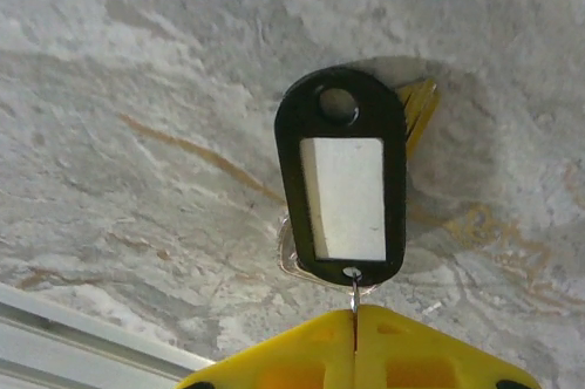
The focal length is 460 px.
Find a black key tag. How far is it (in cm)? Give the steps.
Pixel: (339, 120)
Endpoints: (283, 176), (405, 176)
Size in pixels = 405 - 283 = 122 px
Physical size ~ 2.1 cm
Distance = focal length * physical size / size in pixels = 460 * 2.1 / 122 = 7.9 cm
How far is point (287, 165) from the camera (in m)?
0.080
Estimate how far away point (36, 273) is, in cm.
10.4
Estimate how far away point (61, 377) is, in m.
0.136
